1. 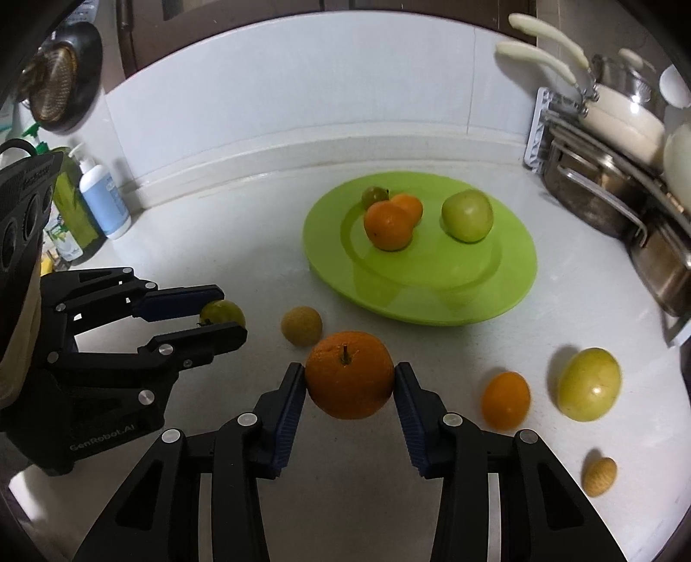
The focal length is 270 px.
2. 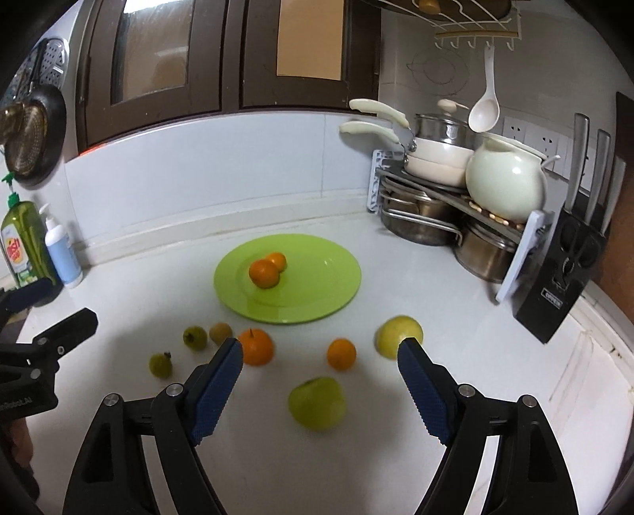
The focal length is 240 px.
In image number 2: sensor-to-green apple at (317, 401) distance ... 17.5 centimeters
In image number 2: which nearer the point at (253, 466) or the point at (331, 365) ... The point at (253, 466)
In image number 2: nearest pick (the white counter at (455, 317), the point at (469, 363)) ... The point at (469, 363)
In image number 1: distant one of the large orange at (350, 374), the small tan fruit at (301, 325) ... The small tan fruit
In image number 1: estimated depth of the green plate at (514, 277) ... 18.8 centimeters
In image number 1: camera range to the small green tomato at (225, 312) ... 13.9 centimeters
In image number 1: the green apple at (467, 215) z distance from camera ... 20.7 centimeters
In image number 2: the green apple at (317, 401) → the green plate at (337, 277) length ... 21.5 centimeters
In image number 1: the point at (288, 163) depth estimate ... 36.3 centimeters
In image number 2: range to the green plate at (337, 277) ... 36.5 centimeters
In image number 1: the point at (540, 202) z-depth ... 29.6 centimeters
